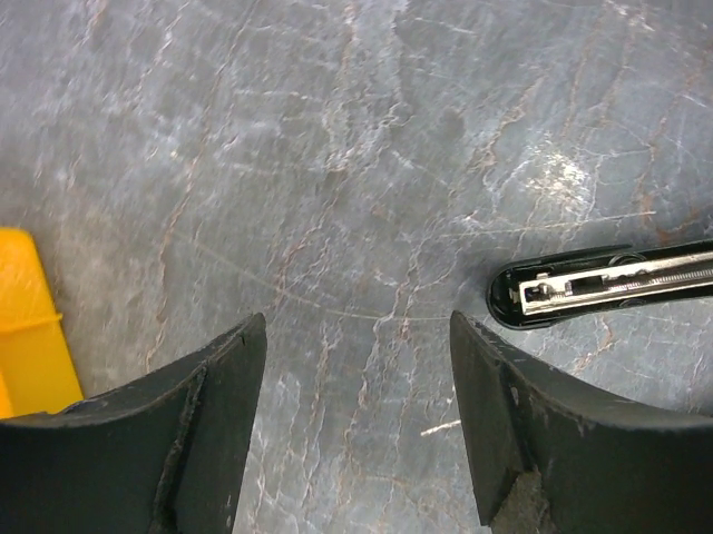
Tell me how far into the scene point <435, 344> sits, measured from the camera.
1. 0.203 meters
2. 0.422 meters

1. 0.203 meters

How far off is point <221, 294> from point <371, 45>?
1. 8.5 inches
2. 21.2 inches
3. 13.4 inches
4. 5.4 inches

4. 5.4 inches

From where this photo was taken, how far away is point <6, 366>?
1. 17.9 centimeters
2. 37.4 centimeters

1. 17.9 centimeters

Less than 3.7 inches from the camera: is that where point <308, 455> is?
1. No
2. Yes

1. No

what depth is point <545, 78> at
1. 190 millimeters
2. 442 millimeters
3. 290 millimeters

1. 190 millimeters

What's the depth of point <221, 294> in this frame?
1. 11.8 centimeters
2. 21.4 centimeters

2. 21.4 centimeters

